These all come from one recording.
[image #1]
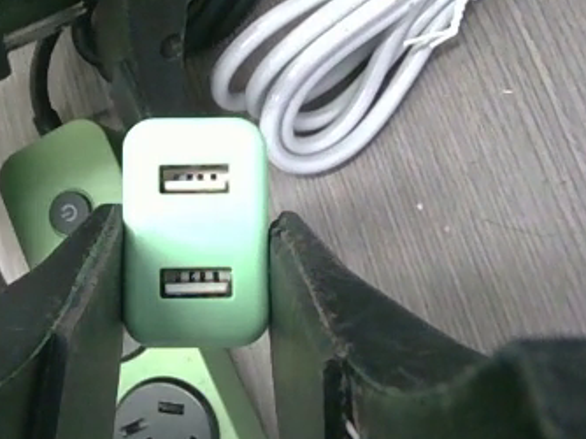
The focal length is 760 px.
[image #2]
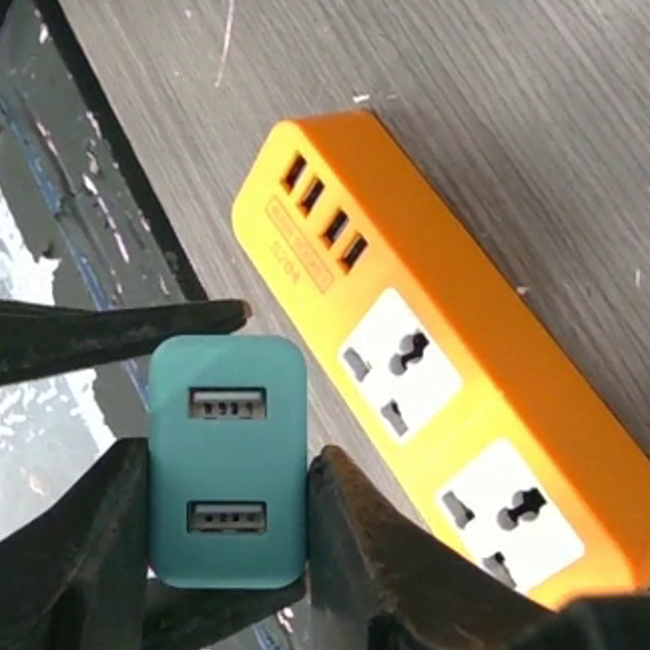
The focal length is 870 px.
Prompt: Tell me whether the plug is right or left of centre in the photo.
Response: left

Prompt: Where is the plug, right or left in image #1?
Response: left

